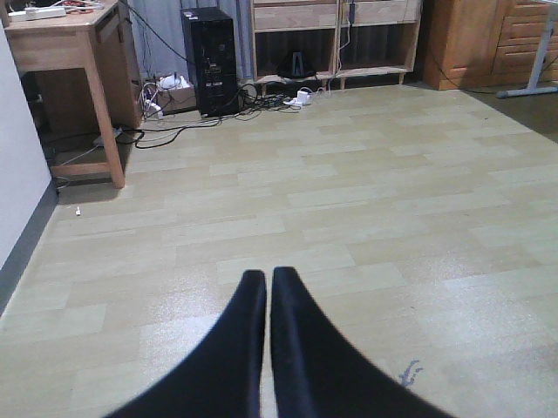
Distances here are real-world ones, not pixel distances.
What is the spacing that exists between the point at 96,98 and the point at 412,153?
5.076 feet

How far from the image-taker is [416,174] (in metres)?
2.047

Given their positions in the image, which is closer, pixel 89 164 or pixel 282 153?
pixel 89 164

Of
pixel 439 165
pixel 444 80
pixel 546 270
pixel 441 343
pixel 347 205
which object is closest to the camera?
pixel 441 343

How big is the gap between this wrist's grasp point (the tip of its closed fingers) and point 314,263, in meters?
1.421

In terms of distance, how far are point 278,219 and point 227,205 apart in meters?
0.243

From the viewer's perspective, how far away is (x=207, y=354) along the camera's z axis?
75mm

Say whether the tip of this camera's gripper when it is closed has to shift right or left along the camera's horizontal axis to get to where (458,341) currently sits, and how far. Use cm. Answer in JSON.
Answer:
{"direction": "right", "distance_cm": 52.2}

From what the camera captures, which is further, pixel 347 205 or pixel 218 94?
pixel 218 94

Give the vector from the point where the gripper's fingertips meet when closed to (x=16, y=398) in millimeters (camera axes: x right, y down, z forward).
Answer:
(-590, 450, 879)

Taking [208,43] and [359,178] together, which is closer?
[359,178]

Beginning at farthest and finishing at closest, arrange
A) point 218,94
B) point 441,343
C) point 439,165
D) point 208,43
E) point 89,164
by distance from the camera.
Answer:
1. point 218,94
2. point 208,43
3. point 439,165
4. point 89,164
5. point 441,343

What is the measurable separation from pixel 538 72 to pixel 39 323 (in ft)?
10.447

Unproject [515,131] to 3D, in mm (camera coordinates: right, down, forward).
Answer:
(1379, -338, 2444)

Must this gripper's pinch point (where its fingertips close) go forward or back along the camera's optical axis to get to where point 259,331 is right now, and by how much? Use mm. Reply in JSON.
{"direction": "back", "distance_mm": 36}

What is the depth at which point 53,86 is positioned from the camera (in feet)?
8.227

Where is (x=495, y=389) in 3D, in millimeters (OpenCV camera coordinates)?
(559, 493, 1078)

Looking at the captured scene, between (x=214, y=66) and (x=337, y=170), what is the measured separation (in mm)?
1089

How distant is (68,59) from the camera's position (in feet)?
5.638

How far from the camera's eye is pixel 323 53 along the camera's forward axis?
316.0 cm

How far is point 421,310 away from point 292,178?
92.3 centimetres

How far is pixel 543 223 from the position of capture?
66.07 inches

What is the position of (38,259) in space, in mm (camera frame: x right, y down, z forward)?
(-795, 234, 1484)

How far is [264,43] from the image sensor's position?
3099 millimetres

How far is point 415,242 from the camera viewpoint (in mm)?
1600

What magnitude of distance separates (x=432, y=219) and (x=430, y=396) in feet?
2.653

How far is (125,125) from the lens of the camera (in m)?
2.675
